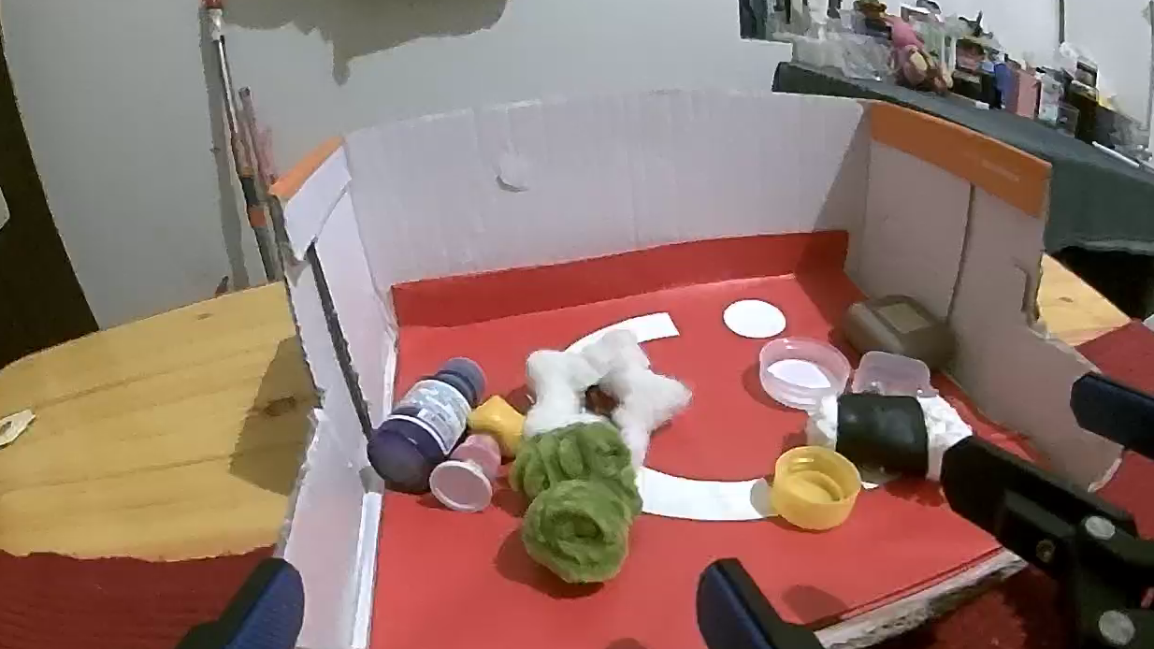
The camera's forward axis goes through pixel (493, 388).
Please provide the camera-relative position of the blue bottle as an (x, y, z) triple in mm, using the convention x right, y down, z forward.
[-26, 8, 192]
